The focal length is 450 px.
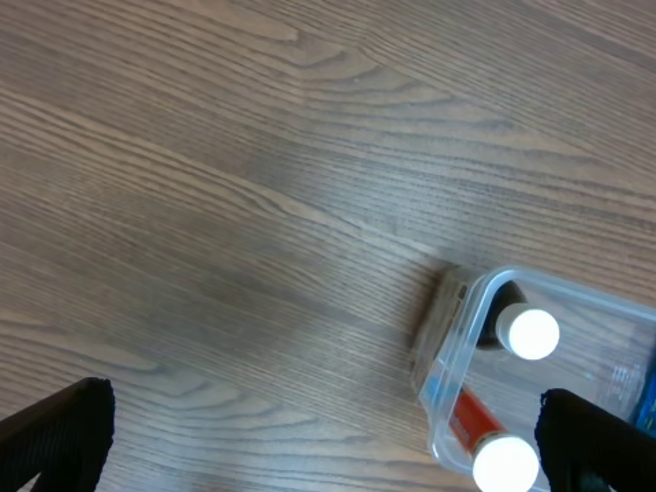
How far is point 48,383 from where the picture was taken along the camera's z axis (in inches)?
13.60

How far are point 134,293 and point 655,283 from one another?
17.04 inches

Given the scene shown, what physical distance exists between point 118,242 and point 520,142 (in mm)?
329

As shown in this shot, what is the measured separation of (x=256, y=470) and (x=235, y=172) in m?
0.243

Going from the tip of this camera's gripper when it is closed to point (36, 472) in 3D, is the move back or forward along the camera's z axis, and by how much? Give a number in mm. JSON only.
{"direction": "back", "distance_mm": 24}

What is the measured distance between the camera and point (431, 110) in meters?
0.353

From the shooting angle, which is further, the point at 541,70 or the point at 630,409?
the point at 630,409

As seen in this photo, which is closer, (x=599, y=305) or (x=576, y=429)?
(x=576, y=429)

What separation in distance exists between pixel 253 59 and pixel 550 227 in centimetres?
27.4

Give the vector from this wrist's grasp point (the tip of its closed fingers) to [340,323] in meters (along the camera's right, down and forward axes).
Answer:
(0.012, 0.028, 0.264)

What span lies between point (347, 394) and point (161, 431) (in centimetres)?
15.3

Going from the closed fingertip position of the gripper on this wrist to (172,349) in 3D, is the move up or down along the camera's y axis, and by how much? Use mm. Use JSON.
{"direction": "down", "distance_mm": 48}

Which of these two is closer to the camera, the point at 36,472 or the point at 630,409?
the point at 36,472

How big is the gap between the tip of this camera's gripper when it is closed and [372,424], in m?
0.298

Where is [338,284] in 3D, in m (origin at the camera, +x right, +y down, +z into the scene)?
(0.008, 0.031, 0.357)

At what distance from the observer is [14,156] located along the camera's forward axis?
332mm

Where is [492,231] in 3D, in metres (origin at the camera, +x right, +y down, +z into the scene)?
(0.134, -0.012, 0.364)

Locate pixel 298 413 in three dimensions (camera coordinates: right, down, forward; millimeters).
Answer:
(-24, 137, 362)

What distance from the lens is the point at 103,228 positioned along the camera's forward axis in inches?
13.40

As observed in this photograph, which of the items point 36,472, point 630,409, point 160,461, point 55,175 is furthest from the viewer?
point 630,409

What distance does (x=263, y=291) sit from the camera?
0.353m

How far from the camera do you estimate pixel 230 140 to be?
343 millimetres

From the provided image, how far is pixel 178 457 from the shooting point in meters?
0.357

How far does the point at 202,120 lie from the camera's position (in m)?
0.340

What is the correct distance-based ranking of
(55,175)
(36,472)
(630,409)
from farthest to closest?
1. (630,409)
2. (55,175)
3. (36,472)

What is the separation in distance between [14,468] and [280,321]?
0.291 meters

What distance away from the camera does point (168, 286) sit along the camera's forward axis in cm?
34.7
